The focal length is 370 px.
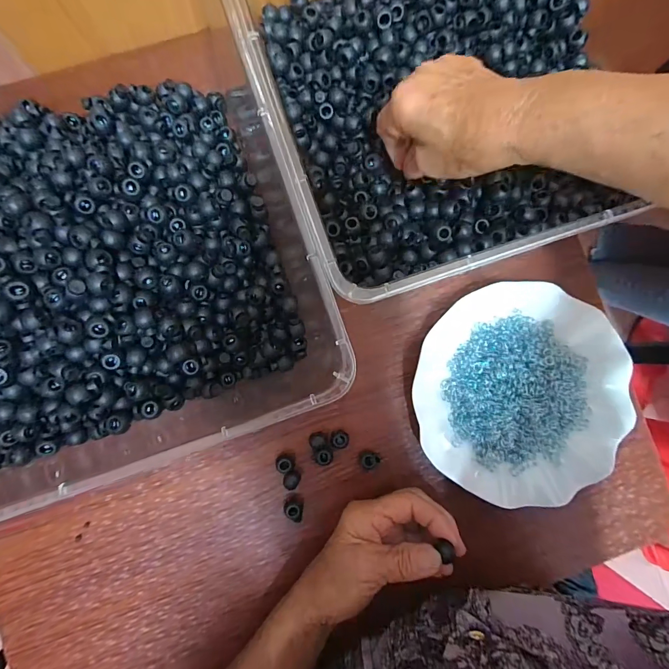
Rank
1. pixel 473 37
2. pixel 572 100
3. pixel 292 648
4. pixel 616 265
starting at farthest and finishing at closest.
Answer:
1. pixel 616 265
2. pixel 473 37
3. pixel 292 648
4. pixel 572 100

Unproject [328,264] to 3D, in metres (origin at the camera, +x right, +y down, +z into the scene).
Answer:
(-0.003, -0.035, 0.182)

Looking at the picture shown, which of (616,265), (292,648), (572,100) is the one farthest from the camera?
(616,265)

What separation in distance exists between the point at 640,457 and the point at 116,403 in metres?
0.447

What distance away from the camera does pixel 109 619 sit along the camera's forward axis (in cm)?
30.2

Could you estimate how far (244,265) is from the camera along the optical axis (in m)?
0.300

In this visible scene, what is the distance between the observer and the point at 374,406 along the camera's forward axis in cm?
32.8

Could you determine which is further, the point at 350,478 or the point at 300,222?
the point at 350,478

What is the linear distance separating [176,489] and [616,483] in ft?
1.278

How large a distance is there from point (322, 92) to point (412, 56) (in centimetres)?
7.8

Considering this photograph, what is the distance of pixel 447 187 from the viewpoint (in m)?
0.293

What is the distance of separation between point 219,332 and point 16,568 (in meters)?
0.260

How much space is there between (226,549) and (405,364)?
0.220 metres

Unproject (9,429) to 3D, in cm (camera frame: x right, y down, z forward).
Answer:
(-22.5, 6.5, 25.3)

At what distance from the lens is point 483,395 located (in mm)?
304

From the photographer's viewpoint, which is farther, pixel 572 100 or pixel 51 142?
pixel 51 142

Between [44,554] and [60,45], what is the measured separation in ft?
1.386

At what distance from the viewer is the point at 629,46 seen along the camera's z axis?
0.524 m

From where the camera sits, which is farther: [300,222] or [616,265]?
[616,265]

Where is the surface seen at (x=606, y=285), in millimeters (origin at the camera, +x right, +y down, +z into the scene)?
(551, -100, 740)

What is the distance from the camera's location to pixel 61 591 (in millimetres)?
302

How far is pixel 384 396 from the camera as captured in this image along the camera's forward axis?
1.082 ft

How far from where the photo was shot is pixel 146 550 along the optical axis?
0.306 meters
